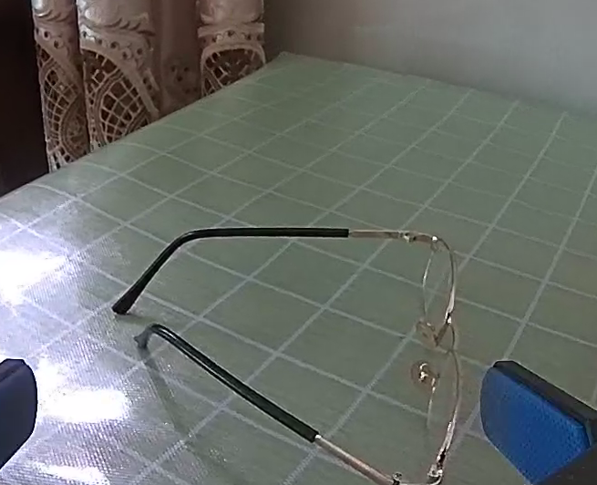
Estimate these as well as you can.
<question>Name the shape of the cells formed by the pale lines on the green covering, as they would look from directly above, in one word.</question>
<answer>Square</answer>
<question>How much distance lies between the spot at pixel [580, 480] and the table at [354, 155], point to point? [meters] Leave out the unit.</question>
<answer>0.332</answer>
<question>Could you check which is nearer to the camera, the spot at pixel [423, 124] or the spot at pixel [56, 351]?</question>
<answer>spot at pixel [56, 351]</answer>
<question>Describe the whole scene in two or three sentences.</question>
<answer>A pair of thin metal-framed eyeglasses with dark temple tips rests on a surface covered in a green cloth with pale grid lines. Bright light reflects off the left side of the surface, and a patterned, lace-like curtain hangs behind it near a plain wall. Parts of a gripper, one with a blue pad, show at the left and right edges.</answer>
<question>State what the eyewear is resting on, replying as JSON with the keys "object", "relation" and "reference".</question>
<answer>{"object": "eyeglasses", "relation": "on", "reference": "green tabletop covering"}</answer>
